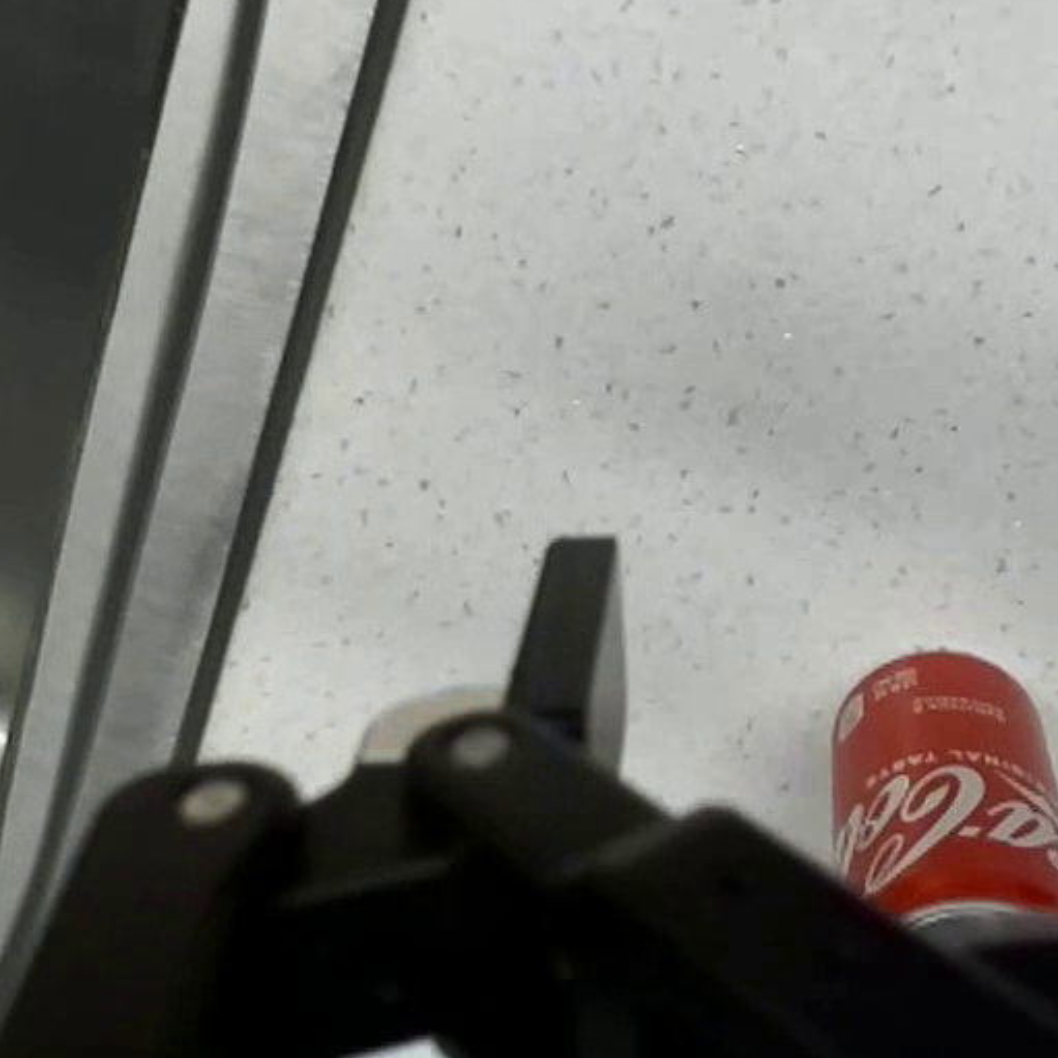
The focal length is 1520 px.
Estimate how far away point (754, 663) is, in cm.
40.4
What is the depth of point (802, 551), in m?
0.39
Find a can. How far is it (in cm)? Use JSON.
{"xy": [947, 785], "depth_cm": 34.9}
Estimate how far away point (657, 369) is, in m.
0.38
